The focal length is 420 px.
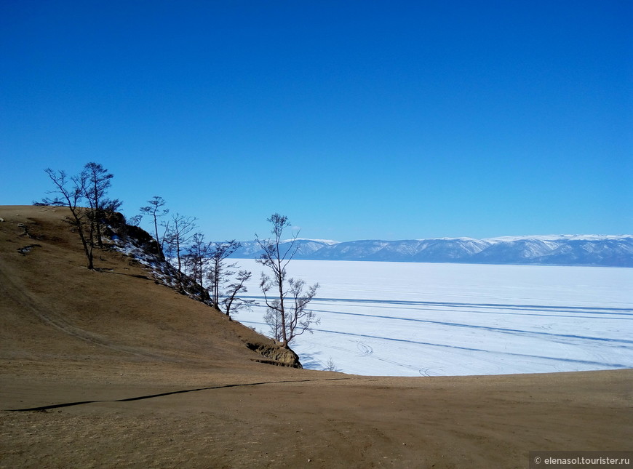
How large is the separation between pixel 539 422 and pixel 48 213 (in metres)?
42.6

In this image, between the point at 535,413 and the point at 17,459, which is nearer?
the point at 17,459

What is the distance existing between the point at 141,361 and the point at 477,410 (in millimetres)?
12628

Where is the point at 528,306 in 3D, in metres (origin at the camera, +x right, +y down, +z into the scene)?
(33.68, 11.44, 65.94)

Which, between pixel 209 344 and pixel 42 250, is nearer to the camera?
pixel 209 344

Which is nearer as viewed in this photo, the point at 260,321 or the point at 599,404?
the point at 599,404

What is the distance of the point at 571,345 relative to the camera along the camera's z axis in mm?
38688

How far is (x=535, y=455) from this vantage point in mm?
7098

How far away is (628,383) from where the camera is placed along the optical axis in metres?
12.8

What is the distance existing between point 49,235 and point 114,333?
61.8 ft

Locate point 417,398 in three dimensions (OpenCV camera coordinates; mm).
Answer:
(2811, 4533, 11500)

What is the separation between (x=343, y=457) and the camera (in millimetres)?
6801

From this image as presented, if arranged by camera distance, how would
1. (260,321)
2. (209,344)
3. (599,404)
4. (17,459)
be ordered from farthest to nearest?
(260,321) → (209,344) → (599,404) → (17,459)

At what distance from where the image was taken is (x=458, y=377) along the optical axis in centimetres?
1630

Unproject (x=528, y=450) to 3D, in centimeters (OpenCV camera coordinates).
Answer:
(372, 379, 729)

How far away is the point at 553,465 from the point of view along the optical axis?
6.79 m

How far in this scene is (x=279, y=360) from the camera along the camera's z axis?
81.3 feet

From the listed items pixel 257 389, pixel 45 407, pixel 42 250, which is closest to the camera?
pixel 45 407

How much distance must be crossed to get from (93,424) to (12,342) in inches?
452

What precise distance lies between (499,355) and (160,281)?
29042 millimetres

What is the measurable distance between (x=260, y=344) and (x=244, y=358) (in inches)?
197

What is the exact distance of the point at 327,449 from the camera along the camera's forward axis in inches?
279

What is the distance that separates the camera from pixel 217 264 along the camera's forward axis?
36.8 m
